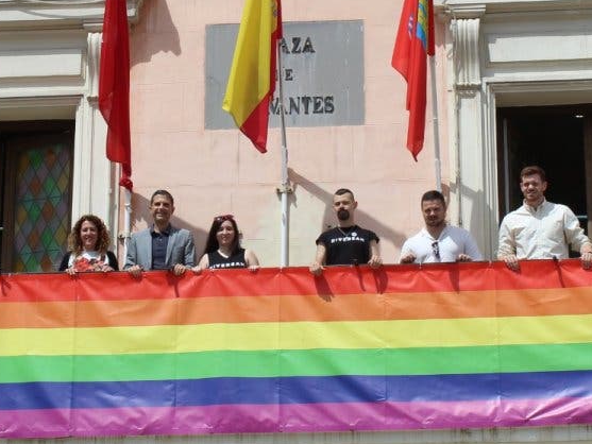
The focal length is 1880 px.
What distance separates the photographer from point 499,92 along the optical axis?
49.2 ft

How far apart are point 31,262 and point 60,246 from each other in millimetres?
285

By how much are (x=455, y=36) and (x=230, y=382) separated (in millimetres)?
3499

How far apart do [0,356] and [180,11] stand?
346cm

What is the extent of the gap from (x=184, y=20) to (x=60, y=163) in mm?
1594

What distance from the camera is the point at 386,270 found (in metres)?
13.5

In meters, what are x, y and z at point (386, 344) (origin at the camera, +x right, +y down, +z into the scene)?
(0.64, 0.87, 13.35)

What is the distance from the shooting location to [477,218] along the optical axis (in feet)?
48.0

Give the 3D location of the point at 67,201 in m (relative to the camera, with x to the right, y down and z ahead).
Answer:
(-1.89, -0.17, 15.53)

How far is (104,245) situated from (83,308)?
720 millimetres

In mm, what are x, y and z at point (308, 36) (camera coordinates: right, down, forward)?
(103, -1501, 15220)

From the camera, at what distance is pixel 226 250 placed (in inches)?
558

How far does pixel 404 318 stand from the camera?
13.4 m

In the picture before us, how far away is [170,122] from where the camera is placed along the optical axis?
598 inches

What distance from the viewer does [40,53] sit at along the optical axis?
15.5 meters

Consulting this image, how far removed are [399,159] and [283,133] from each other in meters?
0.98

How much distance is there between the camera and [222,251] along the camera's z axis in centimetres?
1417

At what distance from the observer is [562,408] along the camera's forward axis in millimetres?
13069
